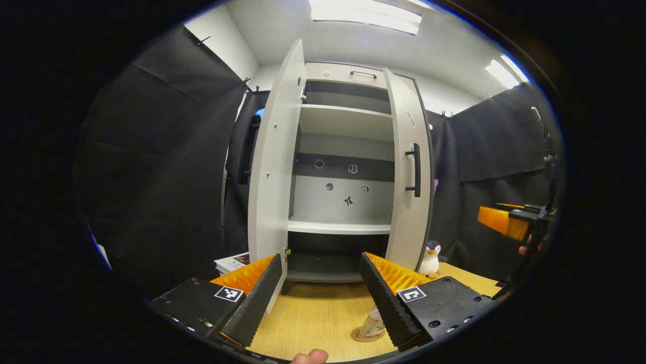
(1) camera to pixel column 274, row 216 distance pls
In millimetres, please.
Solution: 301 millimeters.
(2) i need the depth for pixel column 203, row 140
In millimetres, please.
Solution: 660 millimeters.
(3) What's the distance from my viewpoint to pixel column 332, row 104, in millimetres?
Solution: 664 millimeters.
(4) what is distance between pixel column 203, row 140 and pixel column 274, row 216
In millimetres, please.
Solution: 738 millimeters.
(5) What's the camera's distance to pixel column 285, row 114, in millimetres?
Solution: 305 millimeters.
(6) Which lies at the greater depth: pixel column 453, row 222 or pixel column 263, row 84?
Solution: Pixel column 263, row 84.
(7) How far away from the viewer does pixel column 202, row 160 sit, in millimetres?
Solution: 670 millimeters.
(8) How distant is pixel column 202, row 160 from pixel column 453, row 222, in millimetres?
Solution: 1729 millimeters.
